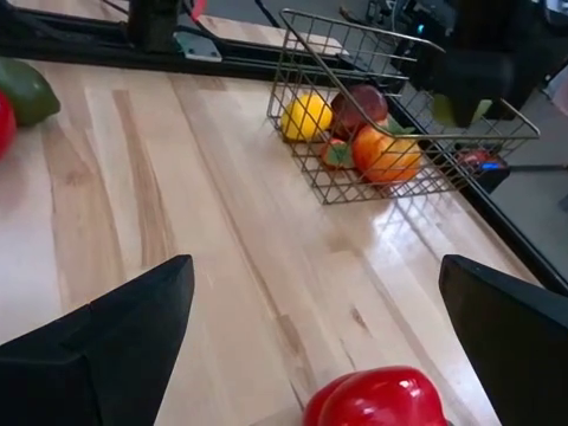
The point at (42, 178) to the point at (376, 257), how far in mm? Return JSON. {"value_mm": 309}
Which is further into the scene, the point at (128, 314) or the point at (376, 257)? Return JSON. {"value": "point at (376, 257)"}
What is the true 3D distance from the point at (153, 200) to the point at (86, 135) in mm? Return JSON. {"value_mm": 97}
Give me the depth of the point at (42, 178). Give it in mm. Return JSON. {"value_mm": 314}
